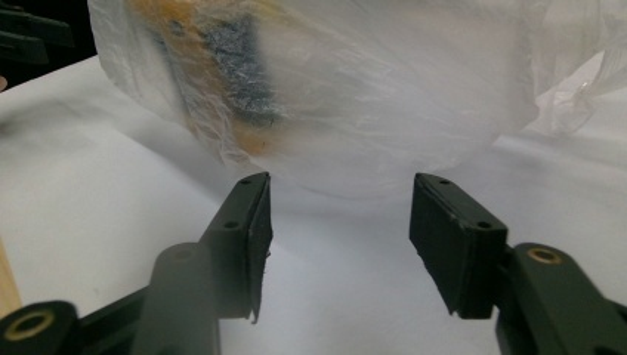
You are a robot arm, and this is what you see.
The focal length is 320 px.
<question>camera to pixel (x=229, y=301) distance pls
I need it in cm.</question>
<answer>7.6 centimetres</answer>
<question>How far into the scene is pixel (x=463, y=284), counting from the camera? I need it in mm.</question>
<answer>73 millimetres</answer>
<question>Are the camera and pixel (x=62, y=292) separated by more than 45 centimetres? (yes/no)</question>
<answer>no</answer>
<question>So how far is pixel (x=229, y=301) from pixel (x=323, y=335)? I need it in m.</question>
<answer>0.100 metres</answer>
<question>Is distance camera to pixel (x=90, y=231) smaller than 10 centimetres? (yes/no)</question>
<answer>no</answer>
